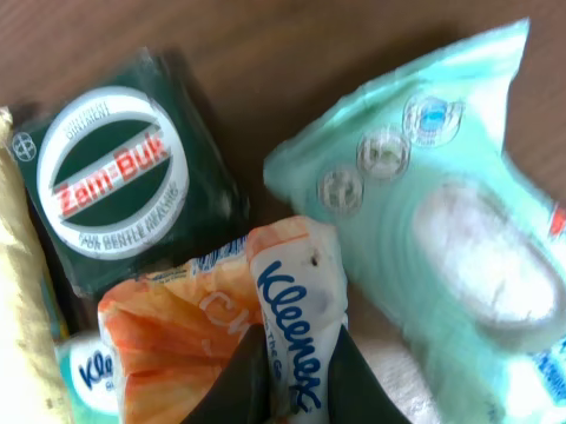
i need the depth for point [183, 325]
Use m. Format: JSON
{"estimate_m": 0.099}
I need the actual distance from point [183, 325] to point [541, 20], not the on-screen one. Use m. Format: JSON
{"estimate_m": 0.146}
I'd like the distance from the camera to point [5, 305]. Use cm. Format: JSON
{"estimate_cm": 13.0}
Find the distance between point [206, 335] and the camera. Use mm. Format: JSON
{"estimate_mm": 98}
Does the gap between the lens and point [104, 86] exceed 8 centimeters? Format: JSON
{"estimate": true}
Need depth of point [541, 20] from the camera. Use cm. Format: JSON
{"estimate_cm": 12.2}
